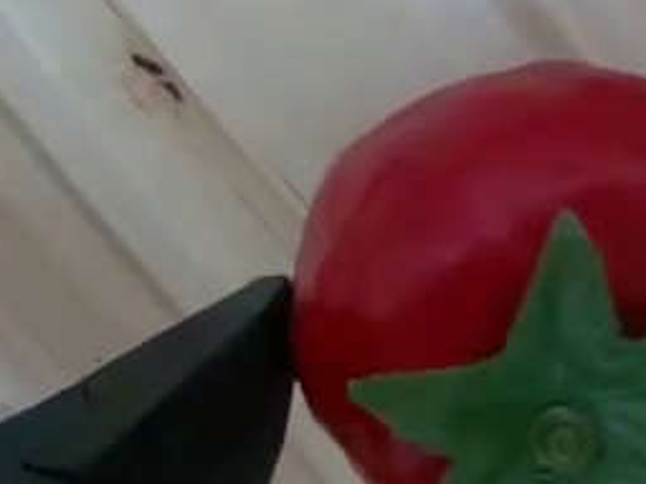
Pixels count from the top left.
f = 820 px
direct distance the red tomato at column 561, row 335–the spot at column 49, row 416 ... 0.05 metres.
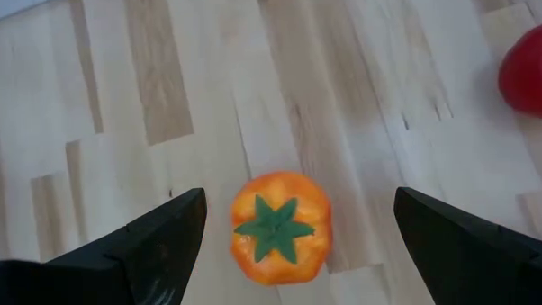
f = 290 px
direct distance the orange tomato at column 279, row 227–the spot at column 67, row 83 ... 0.27 metres.
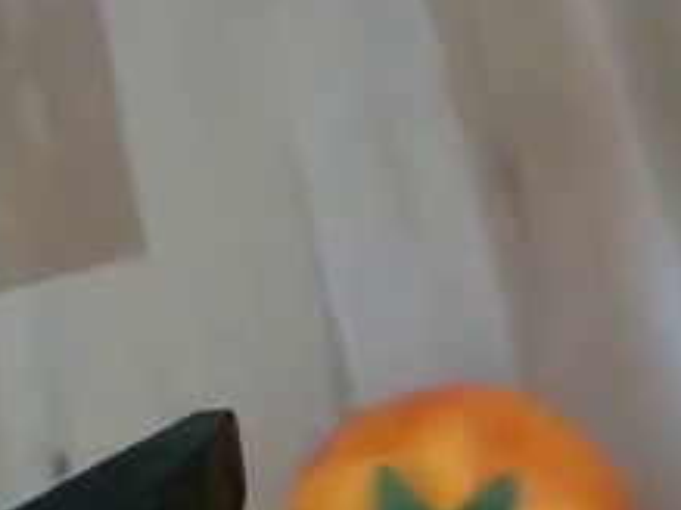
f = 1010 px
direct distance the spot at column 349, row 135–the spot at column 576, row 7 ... 0.07 metres.
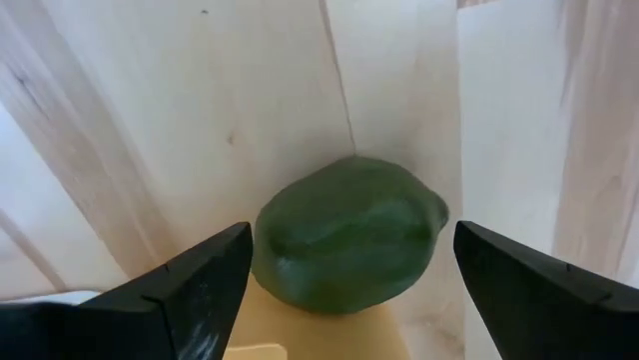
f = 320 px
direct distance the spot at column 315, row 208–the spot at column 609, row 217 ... 0.14 metres.
